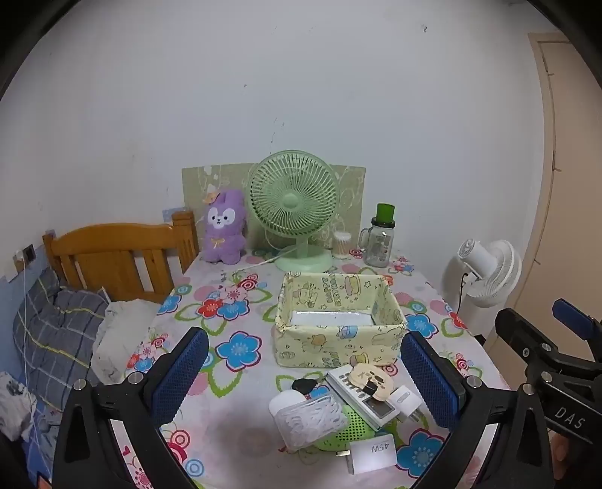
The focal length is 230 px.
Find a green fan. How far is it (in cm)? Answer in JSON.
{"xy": [291, 189], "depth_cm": 49.4}
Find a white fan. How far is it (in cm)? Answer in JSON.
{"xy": [496, 265], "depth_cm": 66.2}
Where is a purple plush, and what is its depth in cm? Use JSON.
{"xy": [224, 242], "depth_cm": 65.2}
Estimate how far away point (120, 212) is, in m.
0.669
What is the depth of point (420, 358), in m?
0.085
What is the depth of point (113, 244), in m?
0.684
